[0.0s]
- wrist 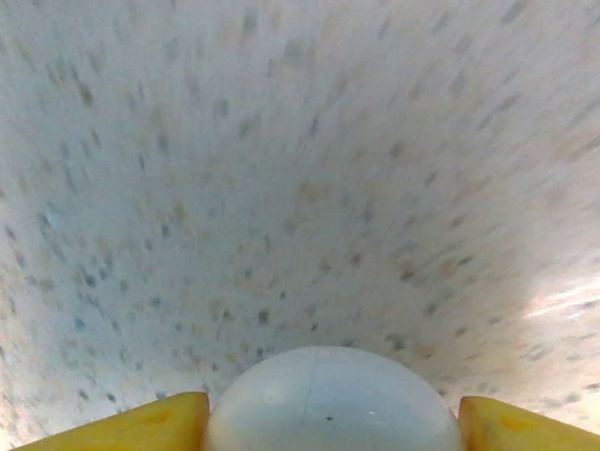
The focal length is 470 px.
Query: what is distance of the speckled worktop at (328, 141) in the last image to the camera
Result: 9.1 cm
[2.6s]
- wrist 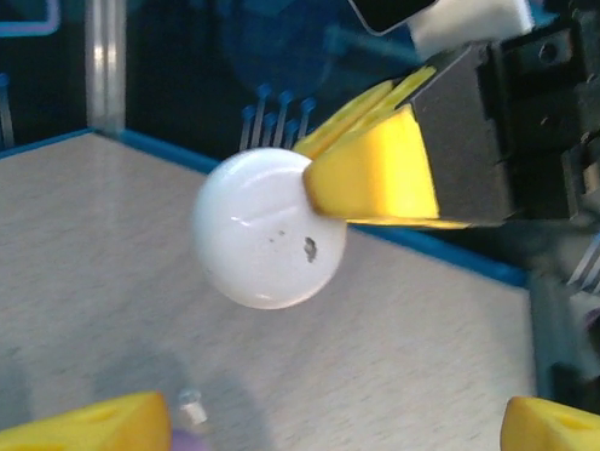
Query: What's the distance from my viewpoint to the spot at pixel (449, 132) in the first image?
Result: 8.7 cm
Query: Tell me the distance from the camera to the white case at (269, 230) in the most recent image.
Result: 13.7 cm
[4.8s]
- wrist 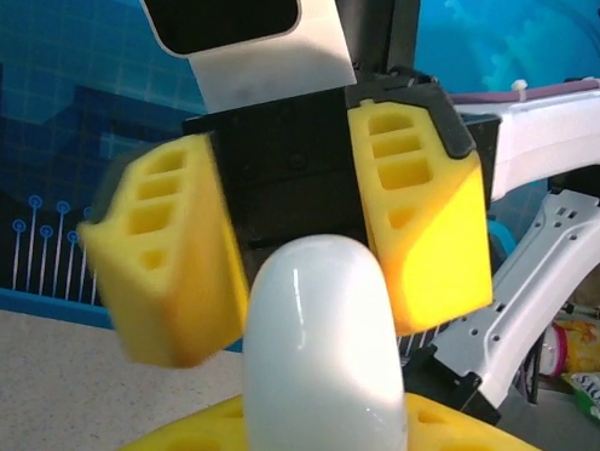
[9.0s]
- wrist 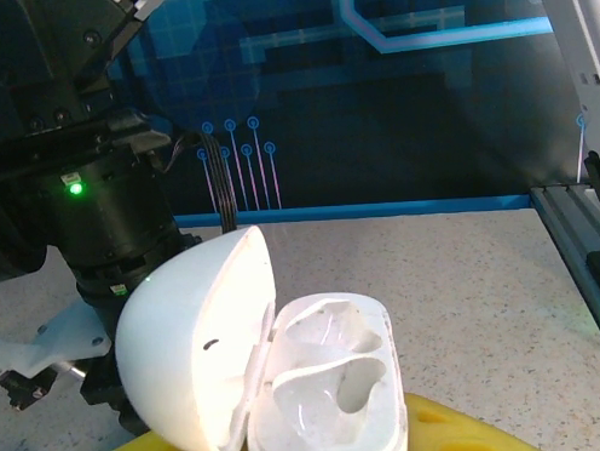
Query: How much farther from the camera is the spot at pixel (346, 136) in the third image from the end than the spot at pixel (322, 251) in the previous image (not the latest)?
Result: 8.6 cm
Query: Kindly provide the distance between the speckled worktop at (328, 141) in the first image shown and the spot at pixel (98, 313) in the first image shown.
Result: 6.6 cm
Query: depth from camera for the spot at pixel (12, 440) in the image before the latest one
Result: 41.2 cm
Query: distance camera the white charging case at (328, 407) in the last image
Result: 6.1 cm
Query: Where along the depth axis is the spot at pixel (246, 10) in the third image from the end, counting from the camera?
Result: 68.5 cm
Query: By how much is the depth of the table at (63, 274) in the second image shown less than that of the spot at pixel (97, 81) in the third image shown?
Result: 16.7 cm
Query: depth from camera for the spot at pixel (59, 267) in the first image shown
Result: 10.8 cm
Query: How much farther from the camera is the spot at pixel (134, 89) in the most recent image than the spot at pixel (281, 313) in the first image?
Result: 62.3 cm
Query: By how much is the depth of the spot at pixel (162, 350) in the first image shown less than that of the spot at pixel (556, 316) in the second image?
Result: 45.5 cm
